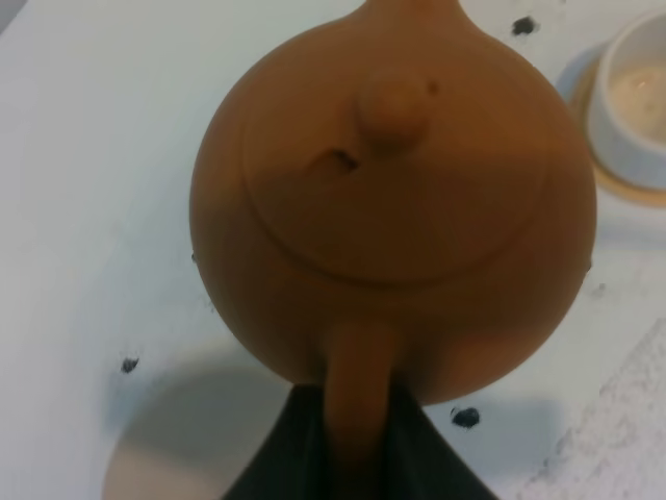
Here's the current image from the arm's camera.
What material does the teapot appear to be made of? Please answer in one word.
Clay
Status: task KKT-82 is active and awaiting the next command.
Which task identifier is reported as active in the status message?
KKT-82
From this vantage point, how far off is the point at (88, 236)? Answer in cm. Roughly is fine. Return JSON.
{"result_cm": 32}
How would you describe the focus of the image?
The image is somewhat soft and blurry overall.
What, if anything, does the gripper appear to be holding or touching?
The handle of the brown teapot
